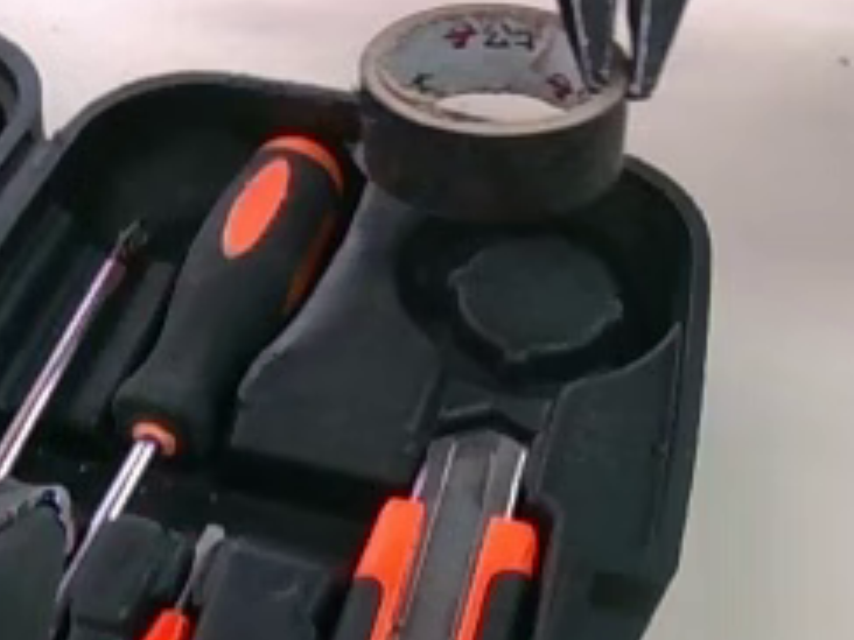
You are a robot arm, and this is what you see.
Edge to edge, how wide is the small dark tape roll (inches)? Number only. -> 2.0
